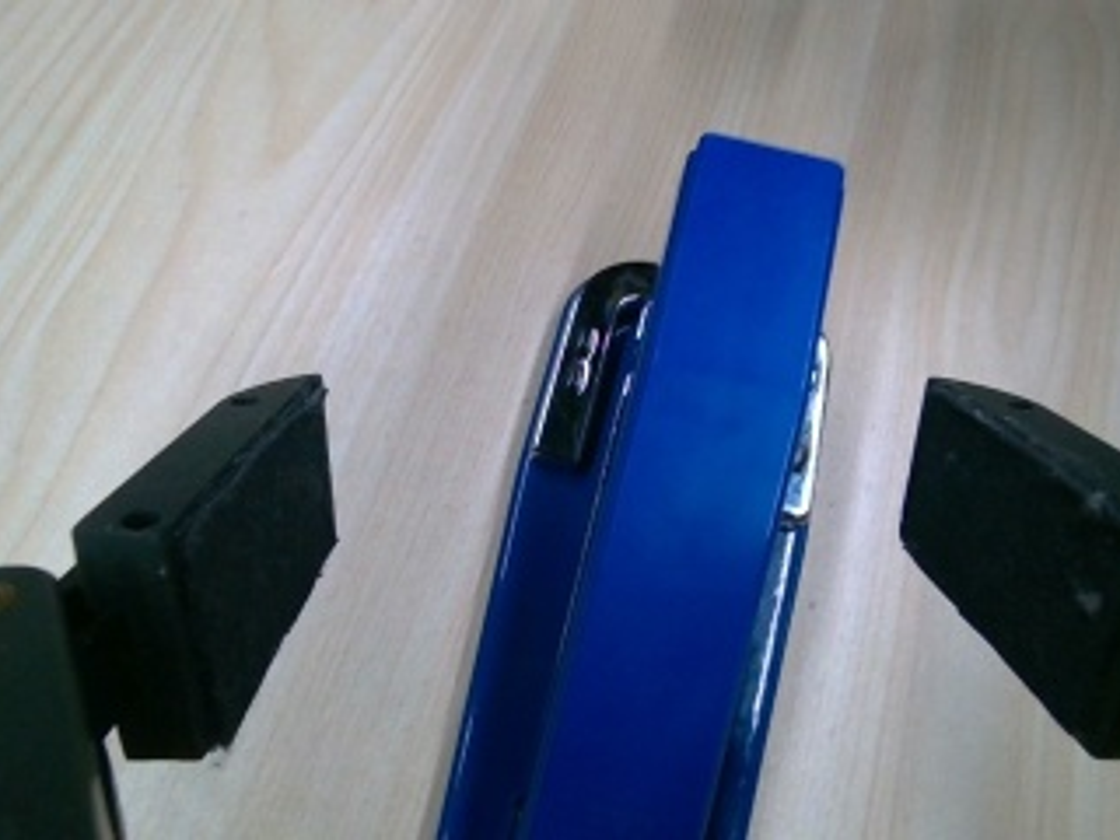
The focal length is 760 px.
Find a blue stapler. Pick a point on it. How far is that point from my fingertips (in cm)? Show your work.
Where the fingertips would meet: pixel (638, 433), depth ≈ 11.2 cm
Blue stapler: pixel (656, 530), depth ≈ 10.0 cm
Forward = object depth - fingertip depth = 10.0 - 11.2 = -1.2 cm
Right of the fingertips ≈ 0.1 cm
Down from the fingertips ≈ 1.2 cm
Distance = sqrt(forward^2 + right^2 + down^2) = sqrt((-1.2)^2 + 0.1^2 + 1.2^2) = 1.7 cm
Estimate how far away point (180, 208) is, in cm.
17.8
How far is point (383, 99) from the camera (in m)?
0.192
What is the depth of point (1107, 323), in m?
0.176
